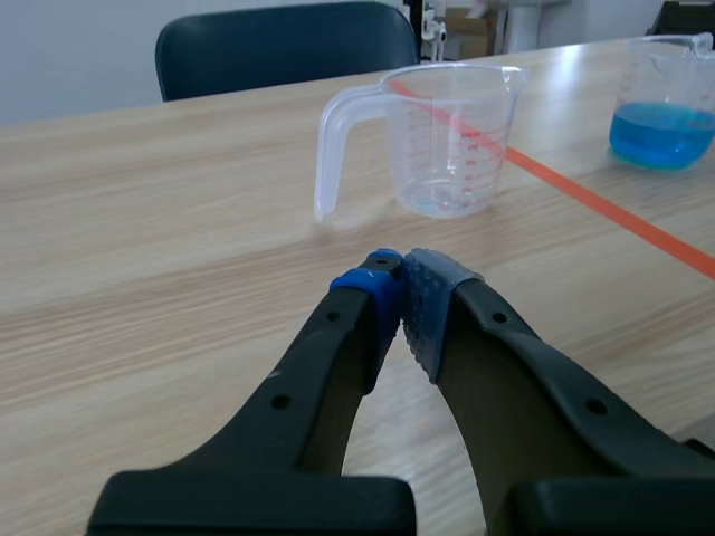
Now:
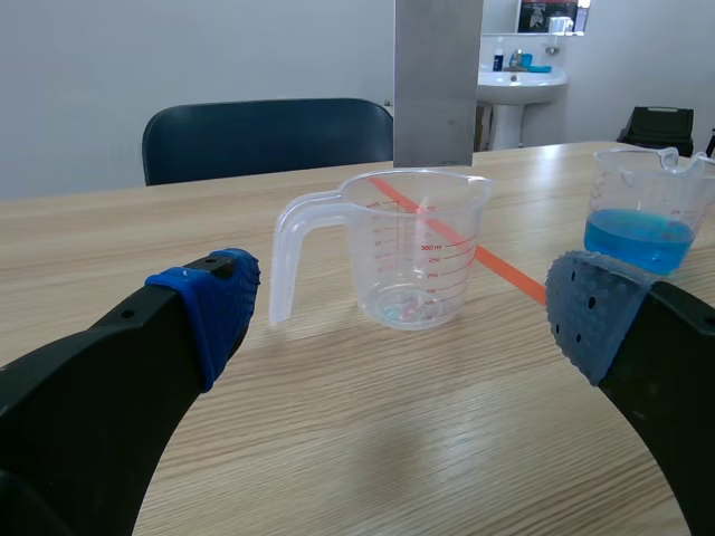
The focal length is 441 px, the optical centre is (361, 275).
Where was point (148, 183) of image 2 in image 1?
[165, 99]
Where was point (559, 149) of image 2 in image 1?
[580, 49]
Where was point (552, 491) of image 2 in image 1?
[582, 337]
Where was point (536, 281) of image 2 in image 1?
[561, 175]
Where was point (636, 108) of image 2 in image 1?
[665, 4]
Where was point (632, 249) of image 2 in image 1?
[658, 139]
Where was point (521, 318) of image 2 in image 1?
[549, 207]
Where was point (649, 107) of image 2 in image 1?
[680, 2]
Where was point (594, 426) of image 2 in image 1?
[618, 289]
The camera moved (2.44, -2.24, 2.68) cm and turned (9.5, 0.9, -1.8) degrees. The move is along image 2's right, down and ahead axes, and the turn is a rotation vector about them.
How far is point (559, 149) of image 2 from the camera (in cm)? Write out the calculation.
In image 1: (580, 49)
Lens distortion: small
With the camera's turn undone = (580, 49) rotated by (-9.5, -0.9, 1.8) degrees = (563, 142)
Disparity in y = 142 − 149 = -7 px, too small to triangulate
Depth by eye ≈ 79.3 cm
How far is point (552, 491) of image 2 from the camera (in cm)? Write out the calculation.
In image 1: (582, 337)
Lens distortion: small
With the camera's turn undone = (582, 337) rotated by (-9.5, -0.9, 1.8) degrees = (579, 420)
Disparity in y = 420 − 491 = -71 px
Pixels from centre = 420 − 275 = 145 px
Depth = (focal length × move down − pixels from centre × move ahead) ÷ disparity = (441 × (-2.24) − 145 × 2.68) ÷ (-71) = (-987.84 − 388.6) ÷ (-71) = -1376.44 ÷ (-71) = 19.4 cm
